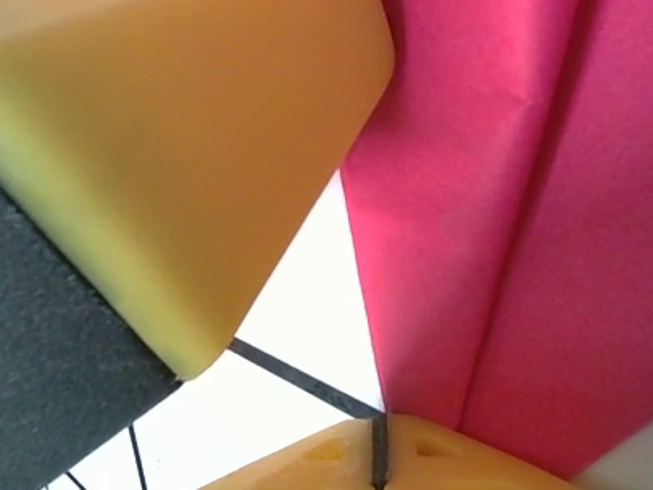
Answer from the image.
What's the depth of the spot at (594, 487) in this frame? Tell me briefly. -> Somewhere near 0.073 meters.
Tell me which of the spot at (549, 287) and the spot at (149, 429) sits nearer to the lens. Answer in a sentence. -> The spot at (549, 287) is in front.
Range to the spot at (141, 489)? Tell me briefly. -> Close to 0.190 meters.
